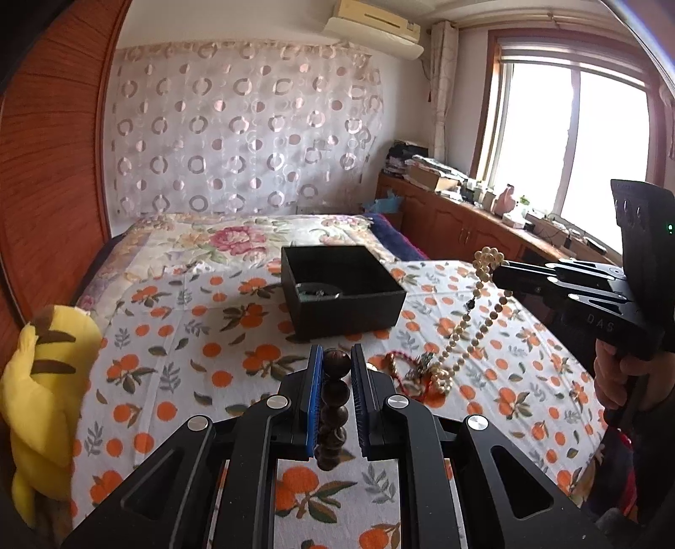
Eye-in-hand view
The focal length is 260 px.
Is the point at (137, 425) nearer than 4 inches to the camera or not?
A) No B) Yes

A)

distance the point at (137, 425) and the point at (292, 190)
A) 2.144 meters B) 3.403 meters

A)

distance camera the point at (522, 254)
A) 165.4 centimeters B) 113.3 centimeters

B)

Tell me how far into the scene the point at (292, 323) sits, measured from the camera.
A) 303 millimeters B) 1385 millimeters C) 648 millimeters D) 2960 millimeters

A)

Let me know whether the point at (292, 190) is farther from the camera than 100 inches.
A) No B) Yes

A)

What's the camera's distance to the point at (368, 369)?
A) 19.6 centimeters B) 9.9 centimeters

B)

